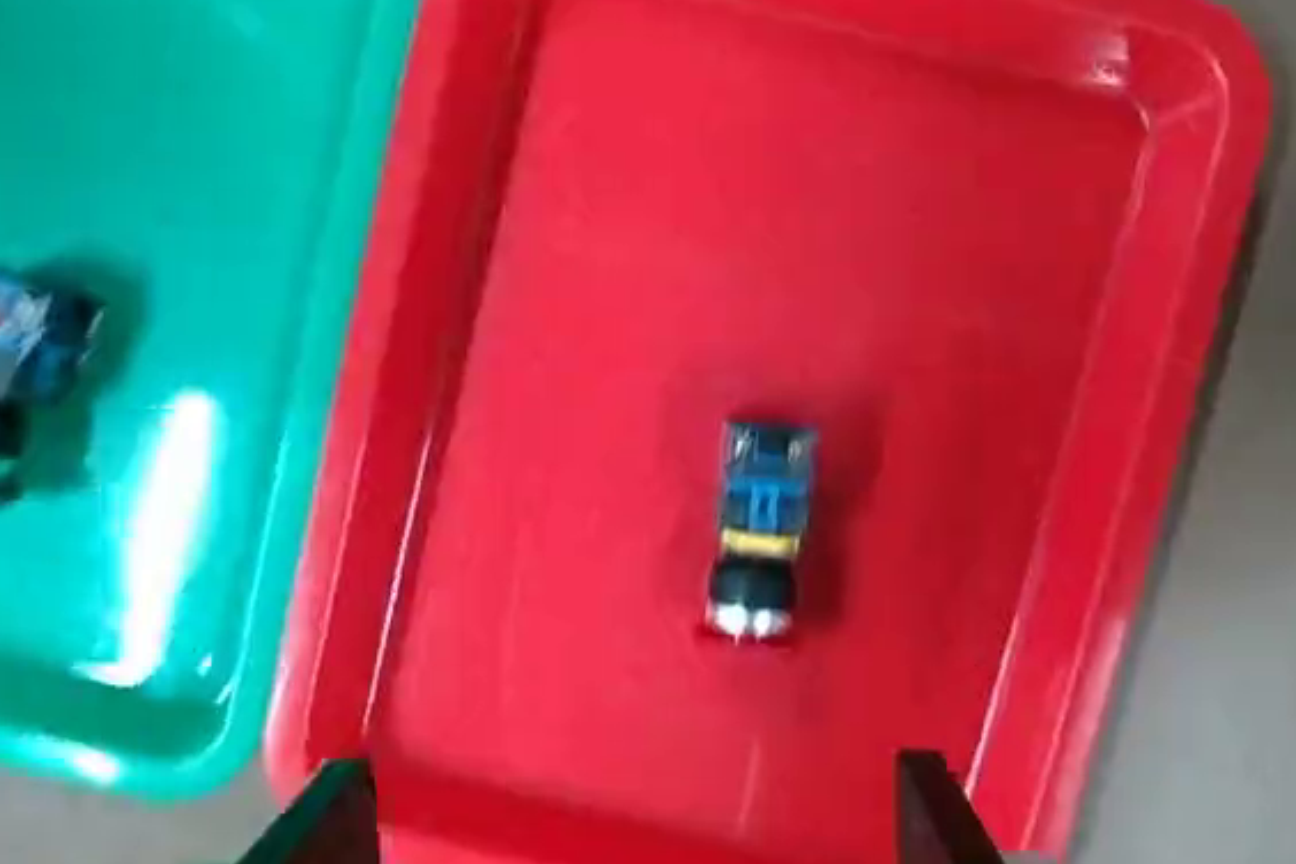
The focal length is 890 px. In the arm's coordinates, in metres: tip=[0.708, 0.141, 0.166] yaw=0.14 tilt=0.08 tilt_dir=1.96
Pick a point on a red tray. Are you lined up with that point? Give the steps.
Red tray: at (1150, 357)
Going straight down, the gripper lands at: (678, 589)
Offset right in the picture ≈ 0.149 m
Offset up in the picture ≈ 0.078 m
Picture right, in the arm's axes = (cos(yaw), sin(yaw)) = (cos(0.14), sin(0.14)) = (0.990, 0.140)
Picture up, in the arm's axes = (-sin(yaw), cos(yaw)) = (-0.140, 0.990)
Move = offset right × picture right + offset up × picture up = 0.149 × (0.990, 0.140) + 0.078 × (-0.140, 0.990) = (0.137, 0.098) m
Goal = tip + move = (0.708, 0.141) + (0.137, 0.098) = (0.845, 0.239) m
Length of the move = √(0.137² + 0.098²) = 0.168 m
Lined up (within 0.02 m)? 0.168 ≥ 0.02, so no
